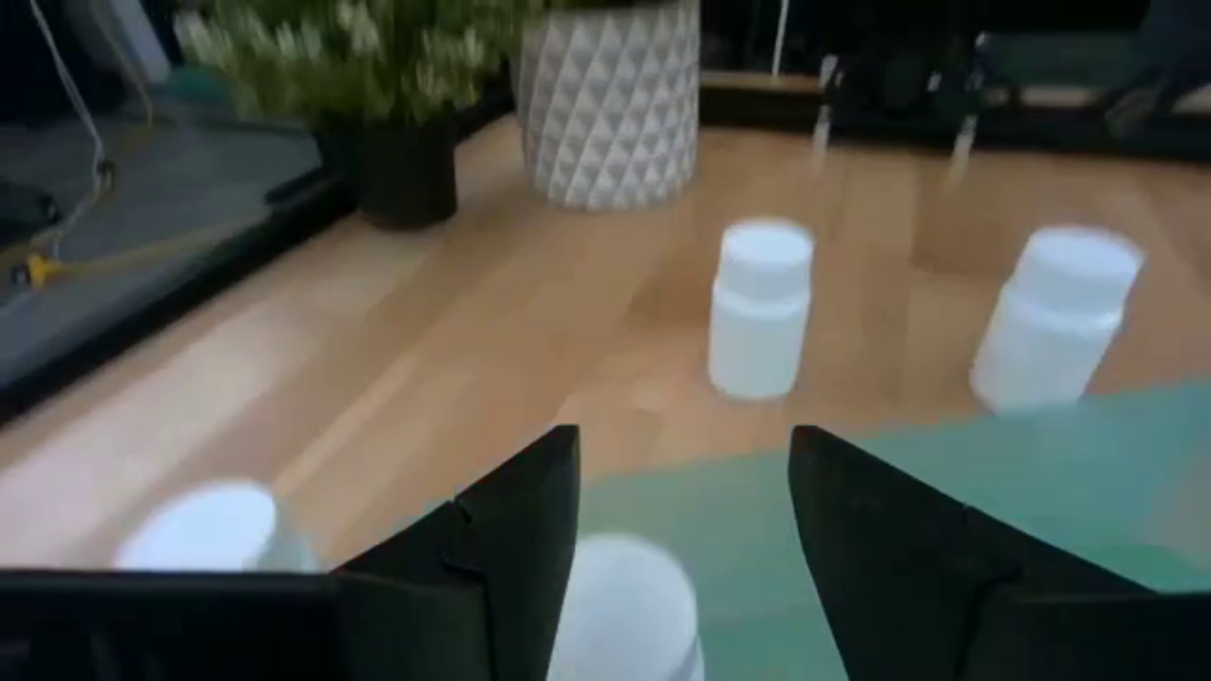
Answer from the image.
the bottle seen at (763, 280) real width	3.7cm
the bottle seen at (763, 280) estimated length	7.5cm
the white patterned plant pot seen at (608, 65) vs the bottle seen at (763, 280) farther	The white patterned plant pot
